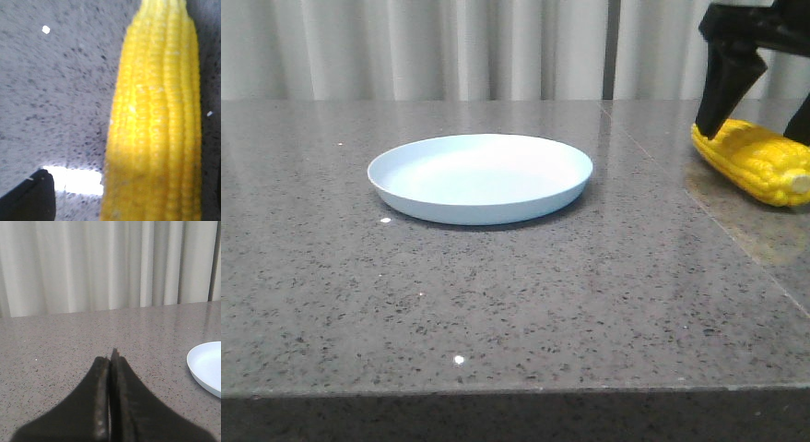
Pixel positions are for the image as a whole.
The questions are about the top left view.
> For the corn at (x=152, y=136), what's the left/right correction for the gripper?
0.6cm to the right
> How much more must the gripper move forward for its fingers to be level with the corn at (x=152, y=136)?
0.9cm
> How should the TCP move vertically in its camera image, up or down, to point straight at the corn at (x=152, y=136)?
Up
